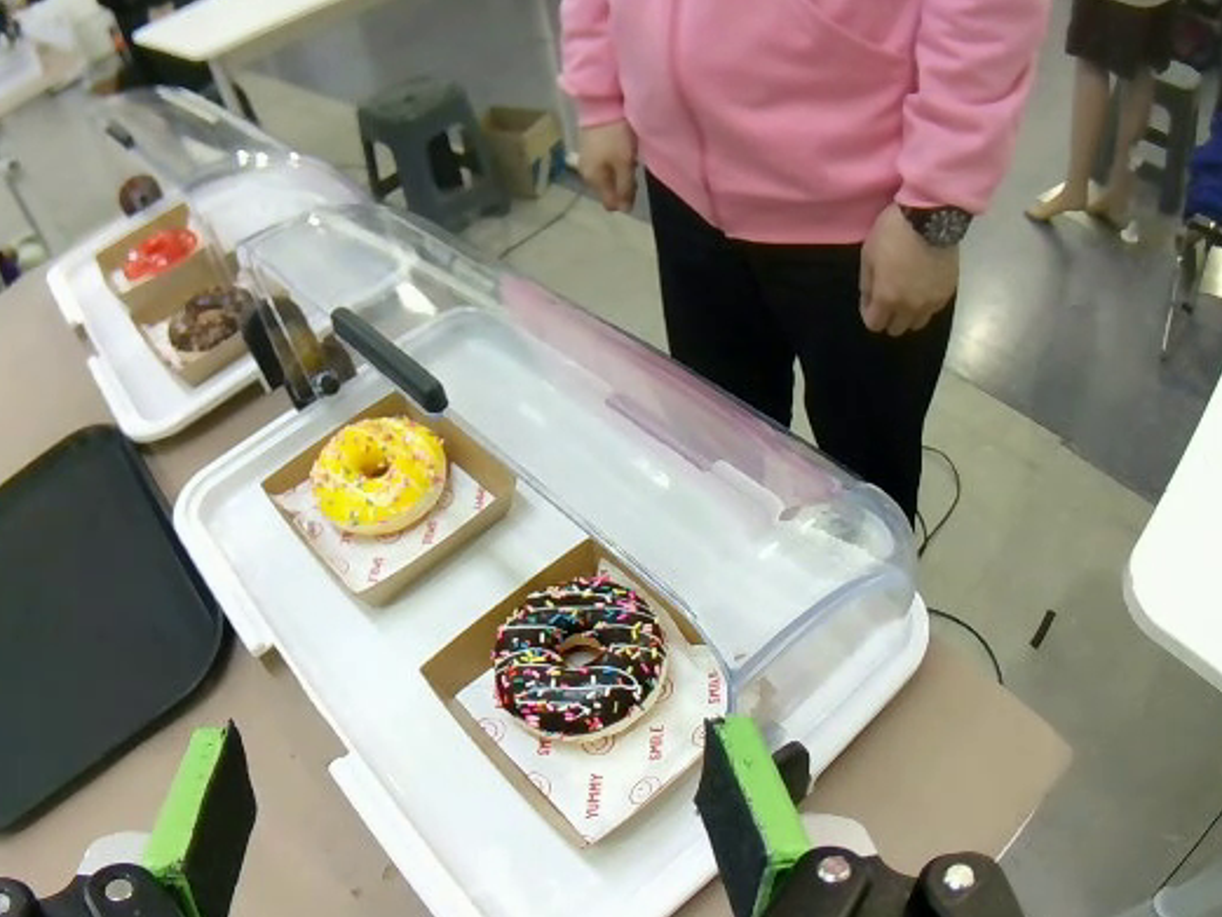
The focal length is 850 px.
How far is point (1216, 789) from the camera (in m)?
1.013
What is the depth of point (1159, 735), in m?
1.117
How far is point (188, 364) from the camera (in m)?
0.717
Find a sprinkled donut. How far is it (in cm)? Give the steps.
Position in the image: (580, 662)
Edges: (498, 701), (657, 616)
Size in the image = √((657 - 498)² + (701 - 616)²) = 180 px
Actual size ≈ 9.7 cm
Depth = focal length × actual size / size in the image = 850 × 9.7 / 180 = 45.8 cm
